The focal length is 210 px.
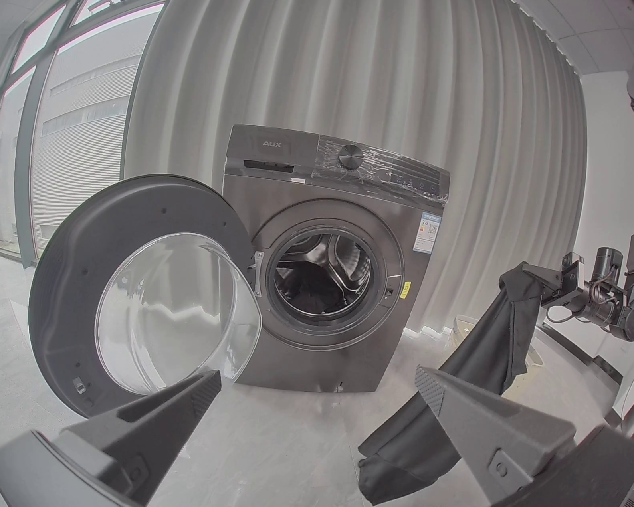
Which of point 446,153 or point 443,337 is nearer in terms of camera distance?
point 446,153

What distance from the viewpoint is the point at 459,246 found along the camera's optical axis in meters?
1.06

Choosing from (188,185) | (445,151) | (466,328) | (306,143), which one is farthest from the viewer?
(445,151)

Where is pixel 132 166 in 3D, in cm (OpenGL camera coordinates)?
(-84.3, 41.8, -71.8)

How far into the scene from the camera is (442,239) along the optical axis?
1.04 metres

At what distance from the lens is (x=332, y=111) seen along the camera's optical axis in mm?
860

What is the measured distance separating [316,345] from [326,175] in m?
0.49

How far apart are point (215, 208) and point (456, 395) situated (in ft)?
1.25

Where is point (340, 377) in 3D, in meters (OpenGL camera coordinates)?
(0.084, -0.436, -0.659)

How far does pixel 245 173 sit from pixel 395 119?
30.82 inches

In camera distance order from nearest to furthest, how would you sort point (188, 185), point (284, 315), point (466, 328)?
1. point (188, 185)
2. point (284, 315)
3. point (466, 328)

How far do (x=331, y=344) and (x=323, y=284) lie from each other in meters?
0.27

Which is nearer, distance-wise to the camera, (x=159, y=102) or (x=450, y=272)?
(x=159, y=102)

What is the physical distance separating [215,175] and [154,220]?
26.26 inches

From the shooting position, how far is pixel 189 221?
286 millimetres

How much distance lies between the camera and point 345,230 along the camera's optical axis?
0.53 meters

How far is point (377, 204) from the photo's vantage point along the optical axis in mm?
506

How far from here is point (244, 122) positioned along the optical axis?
29.99 inches

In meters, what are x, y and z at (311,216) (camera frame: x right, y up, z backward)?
(-0.013, 0.093, -0.512)

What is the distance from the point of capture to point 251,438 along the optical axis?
0.47 metres

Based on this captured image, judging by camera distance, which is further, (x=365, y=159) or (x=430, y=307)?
(x=430, y=307)

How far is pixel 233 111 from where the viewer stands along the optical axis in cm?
73.4

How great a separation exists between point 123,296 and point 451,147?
4.393 feet
